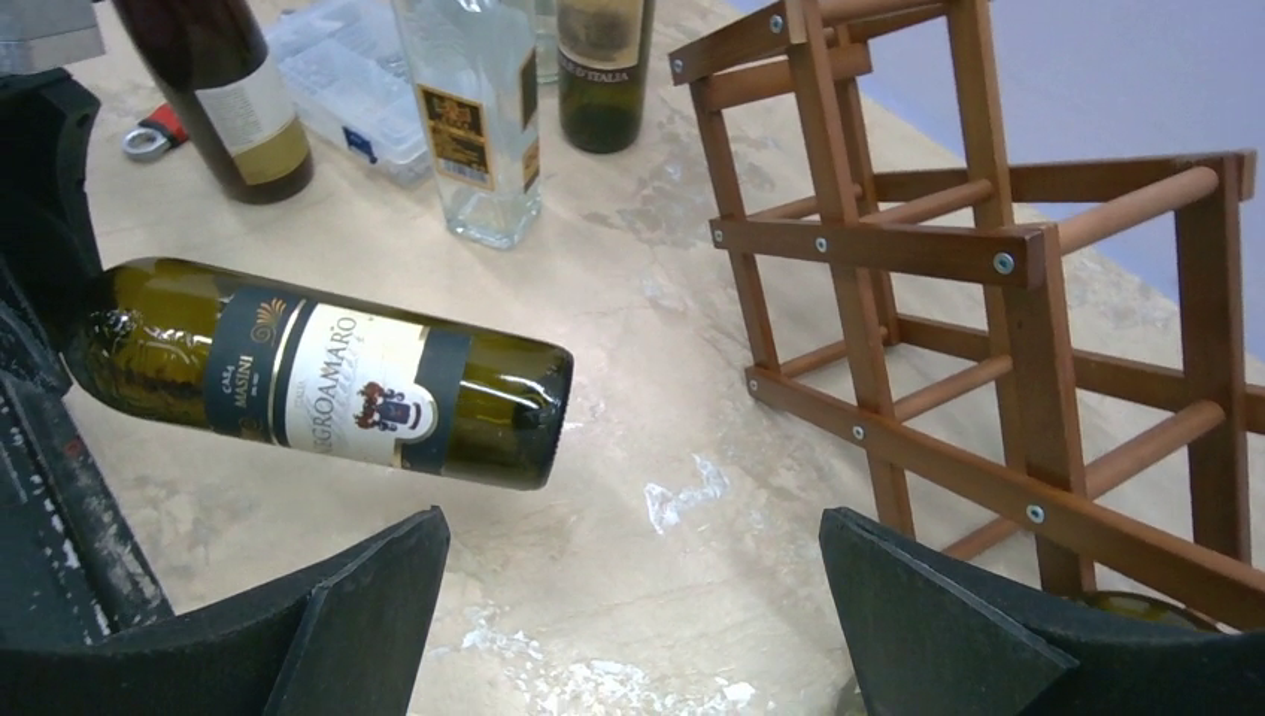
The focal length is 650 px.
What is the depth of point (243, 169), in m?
0.472
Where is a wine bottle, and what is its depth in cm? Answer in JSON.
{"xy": [603, 44], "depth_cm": 47.9}
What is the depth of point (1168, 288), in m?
0.549
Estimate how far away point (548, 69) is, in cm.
60.3
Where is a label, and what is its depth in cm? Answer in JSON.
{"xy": [331, 381], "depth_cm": 26.7}
